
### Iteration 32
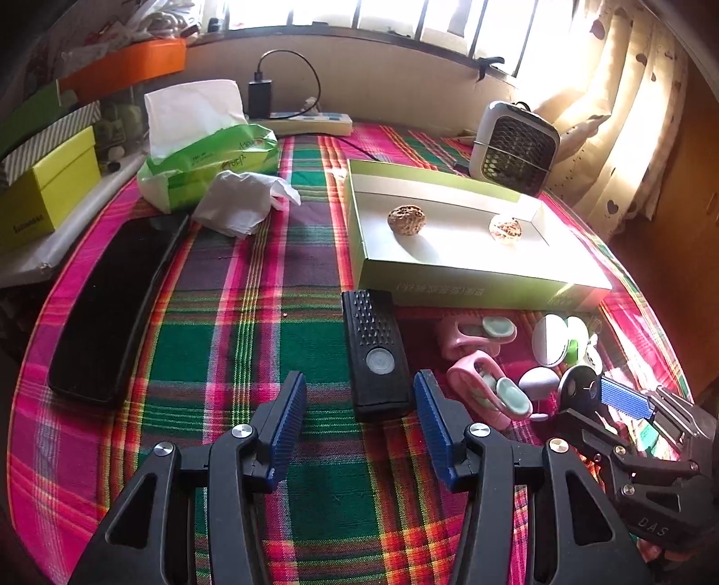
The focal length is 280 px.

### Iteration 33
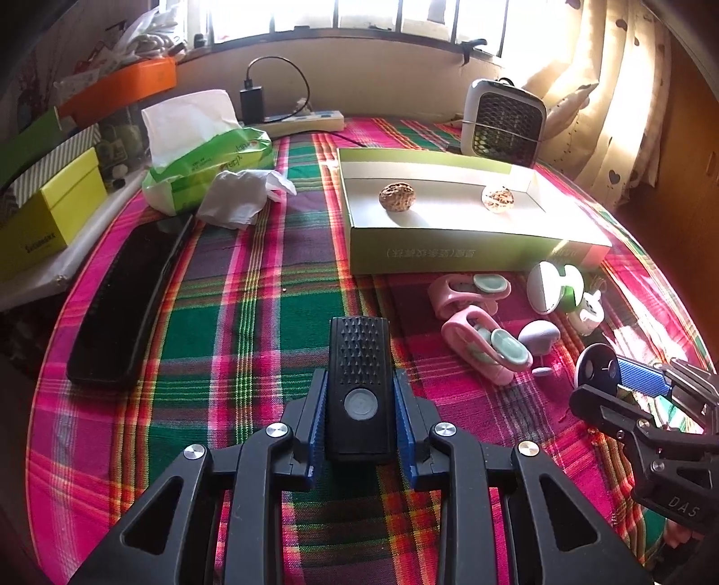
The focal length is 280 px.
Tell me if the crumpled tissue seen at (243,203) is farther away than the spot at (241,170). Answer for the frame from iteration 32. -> No
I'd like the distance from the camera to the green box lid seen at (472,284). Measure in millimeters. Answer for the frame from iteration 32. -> Roughly 155 mm
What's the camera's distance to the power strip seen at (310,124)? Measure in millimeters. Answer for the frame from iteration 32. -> Roughly 360 mm
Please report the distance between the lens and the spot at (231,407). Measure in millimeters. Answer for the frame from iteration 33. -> Roughly 116 mm
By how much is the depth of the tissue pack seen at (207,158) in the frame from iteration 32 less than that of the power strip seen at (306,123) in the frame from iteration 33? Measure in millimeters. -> 168 mm
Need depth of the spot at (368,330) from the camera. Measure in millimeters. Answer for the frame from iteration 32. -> Roughly 129 mm
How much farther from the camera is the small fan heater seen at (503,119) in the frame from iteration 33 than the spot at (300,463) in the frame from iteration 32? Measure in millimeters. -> 160 mm
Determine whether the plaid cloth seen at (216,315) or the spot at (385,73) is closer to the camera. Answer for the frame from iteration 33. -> The plaid cloth seen at (216,315)
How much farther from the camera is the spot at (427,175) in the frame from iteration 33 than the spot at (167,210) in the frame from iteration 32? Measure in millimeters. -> 78 mm
